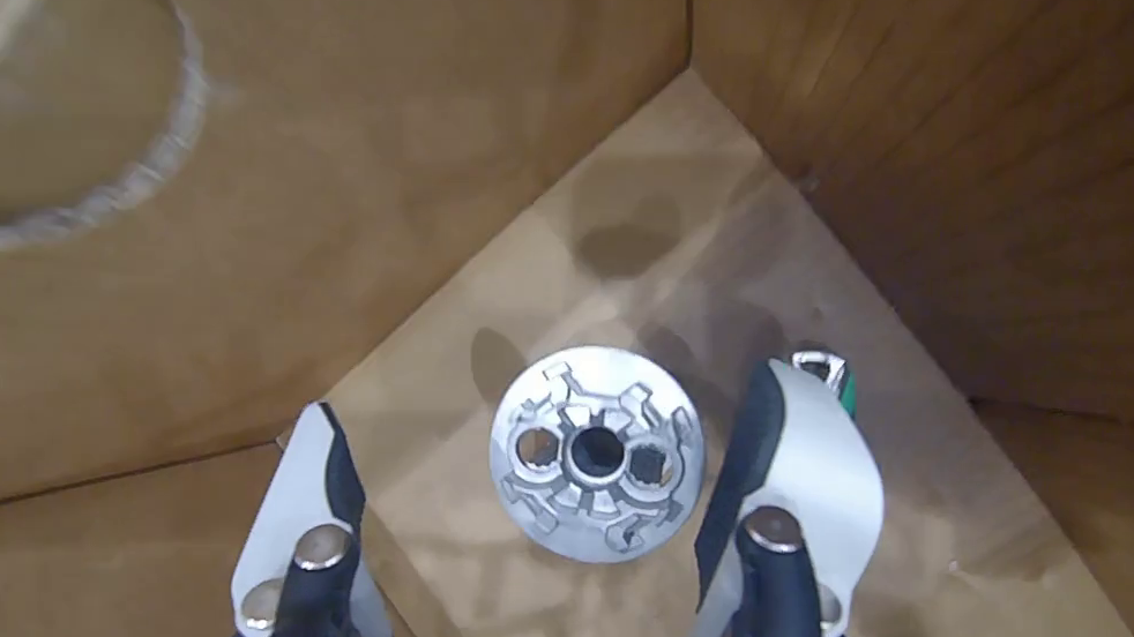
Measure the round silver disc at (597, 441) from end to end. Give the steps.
Real span: about 6.0 cm
Edges: (597, 346), (597, 562)
Apparent span = 562 - 346 = 216 px
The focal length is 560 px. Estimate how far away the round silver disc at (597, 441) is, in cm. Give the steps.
Depth = focal length * real span / apparent span = 560 * 6.0 / 216 = 15.6 cm
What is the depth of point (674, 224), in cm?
20.0
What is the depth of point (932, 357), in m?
0.178
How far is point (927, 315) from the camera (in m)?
0.162
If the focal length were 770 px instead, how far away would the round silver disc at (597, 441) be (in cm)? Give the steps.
Depth = focal length * real span / apparent span = 770 * 6.0 / 216 = 21.4 cm
